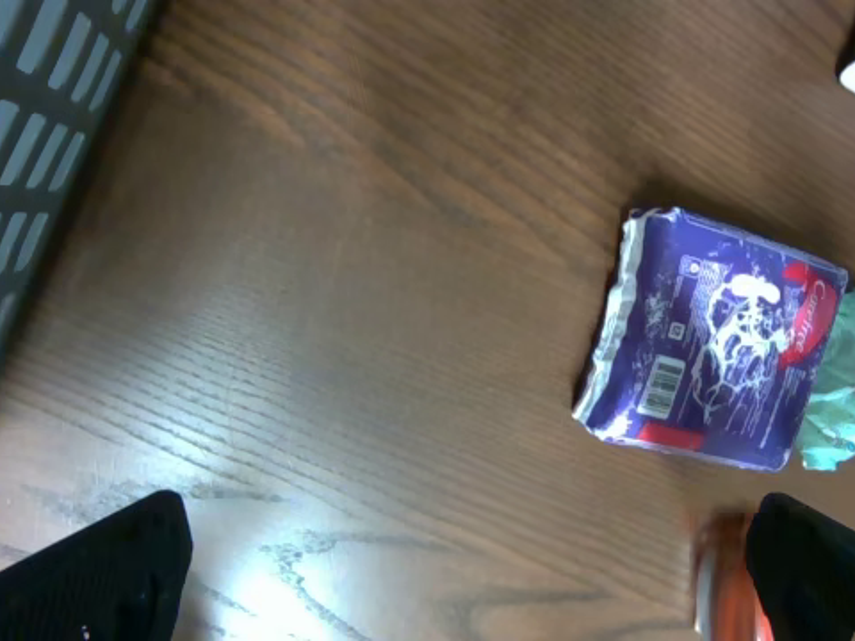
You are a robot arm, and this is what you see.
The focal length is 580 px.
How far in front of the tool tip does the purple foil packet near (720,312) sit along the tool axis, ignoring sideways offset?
0.203 meters or so.
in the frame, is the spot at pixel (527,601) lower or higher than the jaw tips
The spot at pixel (527,601) is lower in the frame.
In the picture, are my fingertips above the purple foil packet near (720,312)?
No.
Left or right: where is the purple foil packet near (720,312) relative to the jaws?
That's right.
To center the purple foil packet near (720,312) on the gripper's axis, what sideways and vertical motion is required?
Shift 0.133 meters to the right and 0.056 meters down.
